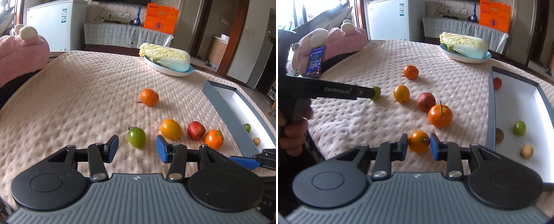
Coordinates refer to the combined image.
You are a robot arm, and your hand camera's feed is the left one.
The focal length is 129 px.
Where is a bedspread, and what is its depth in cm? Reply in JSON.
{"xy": [86, 96], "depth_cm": 26.4}
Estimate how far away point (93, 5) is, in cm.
150.7
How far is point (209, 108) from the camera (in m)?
0.321
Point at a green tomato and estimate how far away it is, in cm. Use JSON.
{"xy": [136, 137], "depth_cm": 18.4}
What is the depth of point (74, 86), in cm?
28.2
